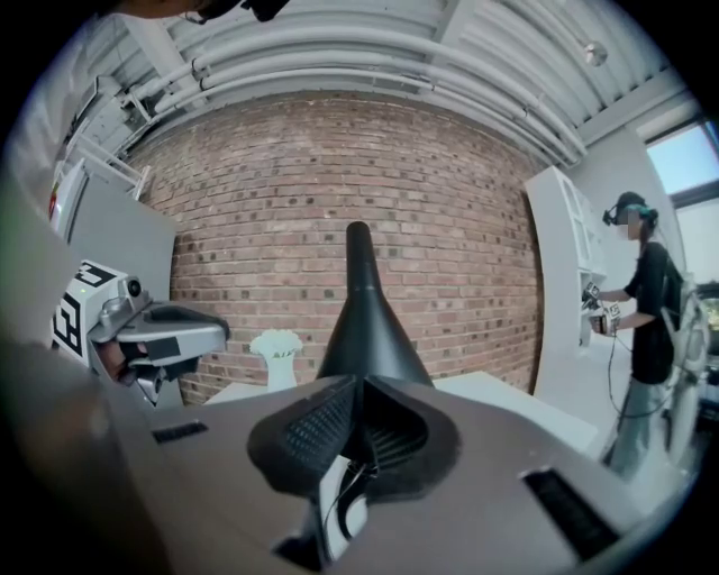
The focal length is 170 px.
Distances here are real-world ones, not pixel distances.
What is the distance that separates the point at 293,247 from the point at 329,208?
0.234m

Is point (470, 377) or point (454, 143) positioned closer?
point (470, 377)

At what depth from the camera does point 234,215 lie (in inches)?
25.71

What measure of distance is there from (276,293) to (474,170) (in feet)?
4.332

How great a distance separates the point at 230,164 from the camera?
2.153 ft

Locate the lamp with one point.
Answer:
[366,319]

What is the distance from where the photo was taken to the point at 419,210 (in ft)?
2.470

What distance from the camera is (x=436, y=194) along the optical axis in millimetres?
769

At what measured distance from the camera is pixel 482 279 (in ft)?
2.567

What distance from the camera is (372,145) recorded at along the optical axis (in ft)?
2.430

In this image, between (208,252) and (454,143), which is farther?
(454,143)

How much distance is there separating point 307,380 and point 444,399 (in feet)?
2.401

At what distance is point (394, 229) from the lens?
73.4cm

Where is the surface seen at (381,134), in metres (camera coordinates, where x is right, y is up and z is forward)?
(0.123, 0.865, 0.751)

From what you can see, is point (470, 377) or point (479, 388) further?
point (470, 377)

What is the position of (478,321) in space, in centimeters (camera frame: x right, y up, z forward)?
(61.6, -17.2, 77.1)

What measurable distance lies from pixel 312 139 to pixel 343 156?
206 millimetres

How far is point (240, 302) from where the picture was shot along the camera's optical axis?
0.645m
